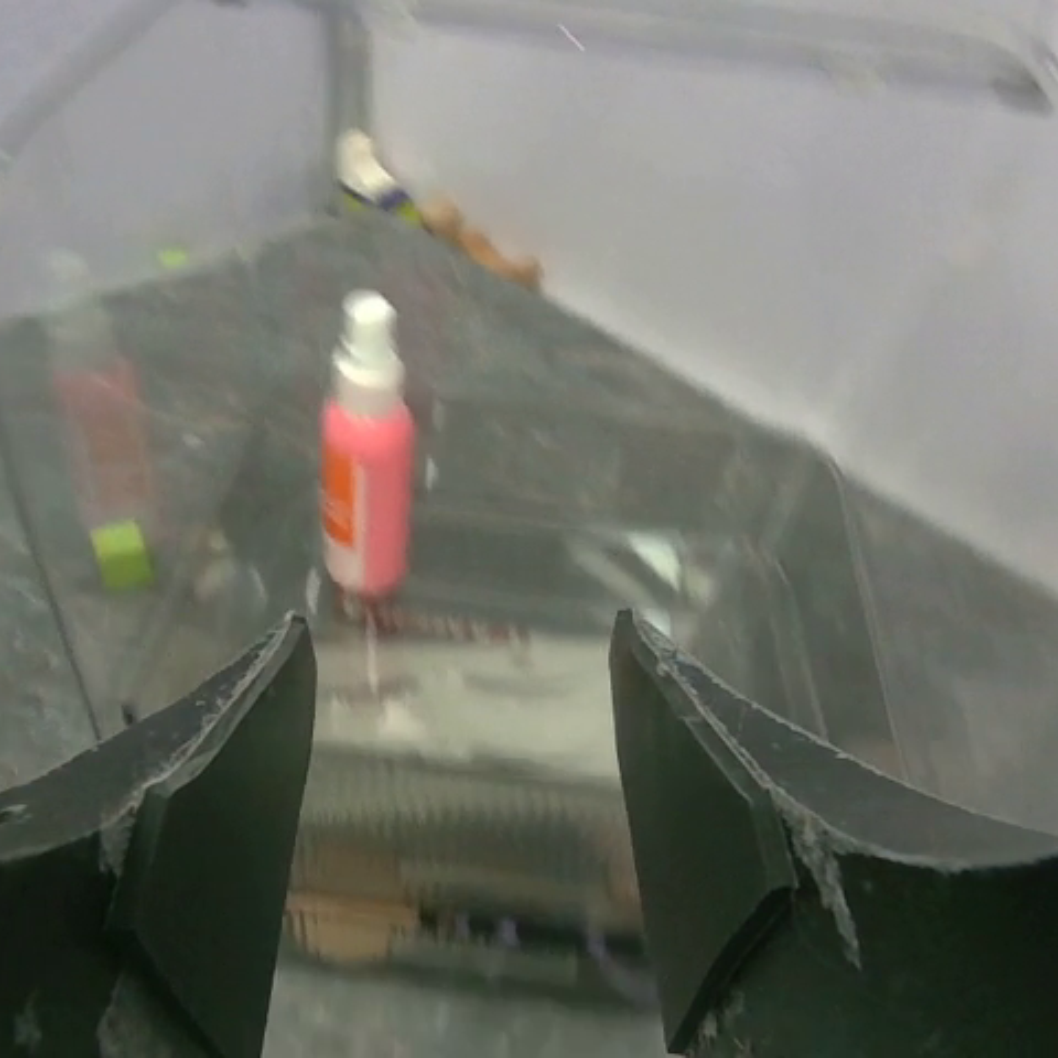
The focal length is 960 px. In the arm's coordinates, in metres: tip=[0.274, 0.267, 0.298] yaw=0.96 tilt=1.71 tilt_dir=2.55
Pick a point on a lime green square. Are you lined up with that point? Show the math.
Lime green square: pixel (122, 556)
Spot straight below the gripper: below the image
Offset right in the image ≈ -0.164 m
Offset up in the image ≈ 0.270 m
Image right, in the arm's axes = (cos(yaw), sin(yaw)) = (cos(0.96), sin(0.96)) = (0.574, 0.819)
Image up, in the arm's axes = (-sin(yaw), cos(yaw)) = (-0.819, 0.574)
Move = offset right * image right + offset up * image up = -0.164 * (0.574, 0.819) + 0.270 * (-0.819, 0.574) = (-0.315, 0.021) m
Target = tip + move = (0.274, 0.267) + (-0.315, 0.021) = (-0.041, 0.288) m
Length of the move = sqrt((-0.315)^2 + 0.021^2) = 0.316 m
Lined up (within 0.02 m)? 0.316 >= 0.02, so no
